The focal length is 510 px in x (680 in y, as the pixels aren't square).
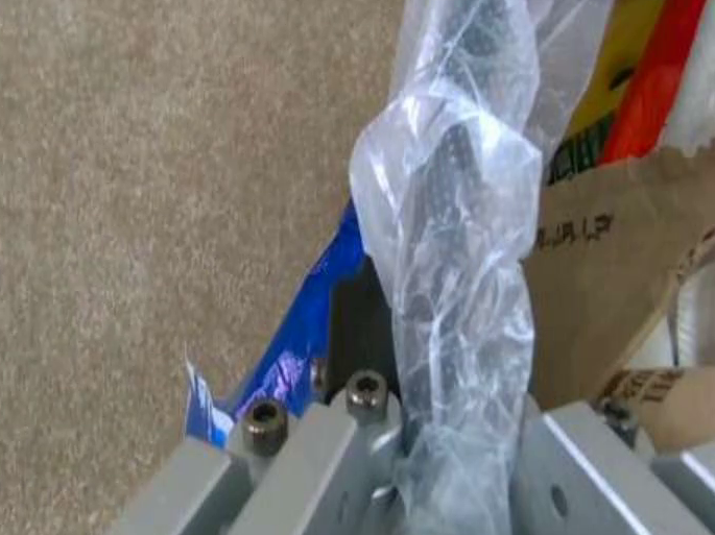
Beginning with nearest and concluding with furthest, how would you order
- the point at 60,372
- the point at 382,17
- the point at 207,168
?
the point at 60,372, the point at 207,168, the point at 382,17

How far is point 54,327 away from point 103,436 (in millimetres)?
66

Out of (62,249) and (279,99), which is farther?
(279,99)

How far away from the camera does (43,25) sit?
38.9 centimetres

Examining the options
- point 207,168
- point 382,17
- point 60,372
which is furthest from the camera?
point 382,17

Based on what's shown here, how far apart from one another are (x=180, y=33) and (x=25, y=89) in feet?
0.385

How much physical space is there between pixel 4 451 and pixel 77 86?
202 millimetres

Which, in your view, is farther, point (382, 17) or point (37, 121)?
point (382, 17)

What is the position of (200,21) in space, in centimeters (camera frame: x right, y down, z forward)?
(-12.6, -14.9, 40.9)

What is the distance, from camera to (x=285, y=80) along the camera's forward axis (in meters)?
0.407

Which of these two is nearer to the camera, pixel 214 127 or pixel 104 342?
pixel 104 342

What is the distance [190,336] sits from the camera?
1.148 ft

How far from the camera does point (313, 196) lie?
15.23 inches

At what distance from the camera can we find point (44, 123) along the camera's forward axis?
14.60 inches

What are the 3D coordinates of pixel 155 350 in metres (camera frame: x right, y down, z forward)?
(-0.138, 0.043, 0.344)

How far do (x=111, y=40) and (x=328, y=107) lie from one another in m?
0.174

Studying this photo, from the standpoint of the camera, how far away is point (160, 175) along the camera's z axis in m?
0.374

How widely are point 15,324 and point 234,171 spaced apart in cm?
16.7

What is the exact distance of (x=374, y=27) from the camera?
43.0cm

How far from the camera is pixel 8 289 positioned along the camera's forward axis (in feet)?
1.114

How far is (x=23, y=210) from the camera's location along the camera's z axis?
35.4 centimetres

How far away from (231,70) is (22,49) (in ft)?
0.515

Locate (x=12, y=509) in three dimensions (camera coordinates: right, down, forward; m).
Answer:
(-0.214, 0.113, 0.309)
